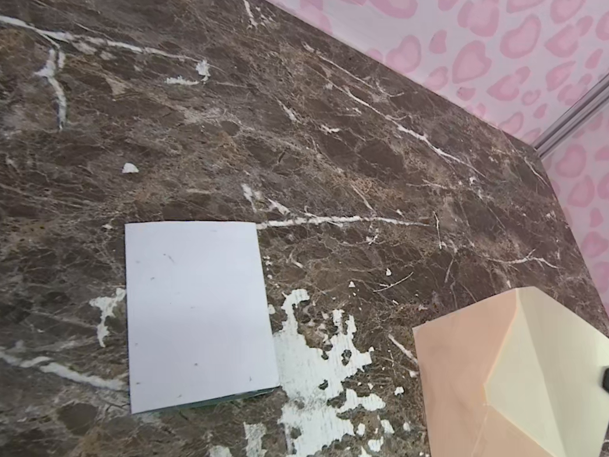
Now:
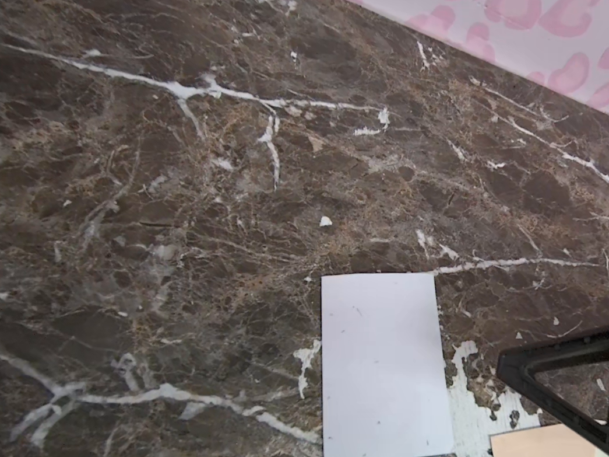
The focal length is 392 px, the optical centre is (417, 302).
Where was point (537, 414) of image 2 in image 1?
[369, 352]
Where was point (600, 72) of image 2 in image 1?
[431, 56]
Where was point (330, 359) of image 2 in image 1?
[136, 306]
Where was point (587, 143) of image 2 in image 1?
[421, 119]
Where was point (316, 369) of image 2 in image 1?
[119, 317]
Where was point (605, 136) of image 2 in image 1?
[438, 115]
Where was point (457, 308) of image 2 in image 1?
[288, 259]
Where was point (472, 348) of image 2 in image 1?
[304, 295]
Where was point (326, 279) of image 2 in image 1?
[130, 227]
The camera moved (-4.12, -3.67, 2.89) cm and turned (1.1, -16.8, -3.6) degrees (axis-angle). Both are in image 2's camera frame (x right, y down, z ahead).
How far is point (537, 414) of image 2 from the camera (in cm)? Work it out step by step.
In image 1: (369, 352)
Lens distortion: small, but non-square pixels can throw off triangulation
Depth by eye ≈ 32.6 cm
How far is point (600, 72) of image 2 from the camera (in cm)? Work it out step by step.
In image 1: (431, 56)
Lens distortion: small, but non-square pixels can throw off triangulation
Depth by eye ≈ 59.0 cm
